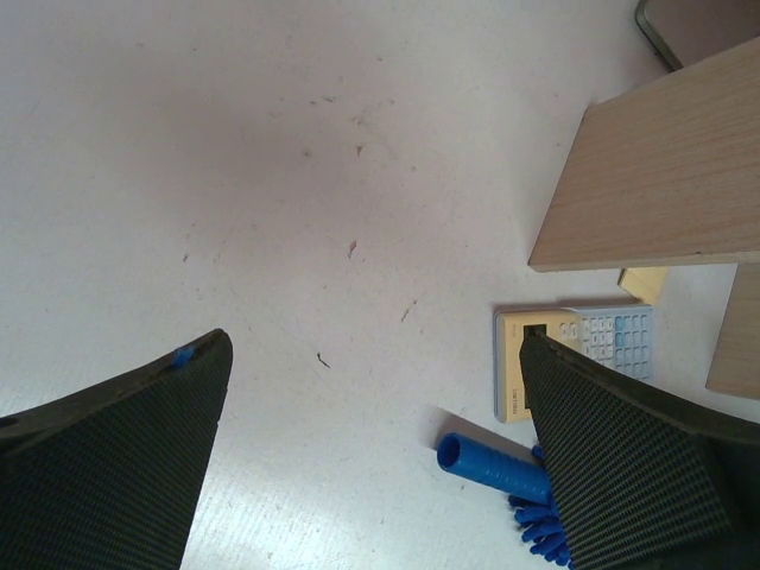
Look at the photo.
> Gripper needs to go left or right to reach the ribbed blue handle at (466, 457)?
Hmm, right.
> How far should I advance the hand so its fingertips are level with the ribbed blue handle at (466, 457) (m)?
I'd say 0.021 metres.
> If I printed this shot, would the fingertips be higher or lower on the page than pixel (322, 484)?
In the shot, the fingertips appear higher than pixel (322, 484).
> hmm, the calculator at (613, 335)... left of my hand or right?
That's right.
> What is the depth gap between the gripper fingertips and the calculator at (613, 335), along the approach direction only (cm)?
12.2 centimetres along the approach axis.
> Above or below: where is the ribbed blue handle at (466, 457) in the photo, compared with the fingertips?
The ribbed blue handle at (466, 457) appears below the fingertips in the photo.
